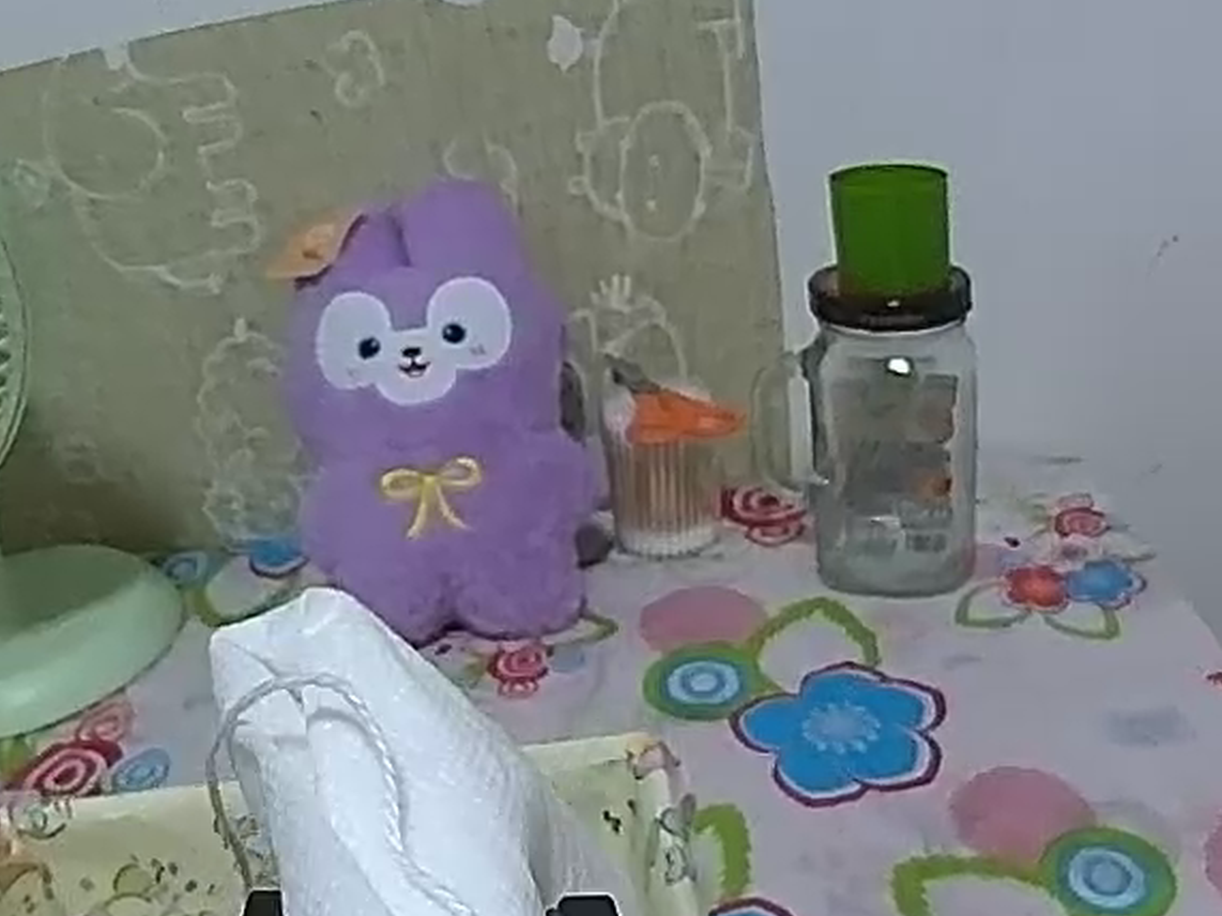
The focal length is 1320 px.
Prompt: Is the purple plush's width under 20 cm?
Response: Yes.

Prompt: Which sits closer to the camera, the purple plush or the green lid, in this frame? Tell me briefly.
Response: The green lid, it seems.

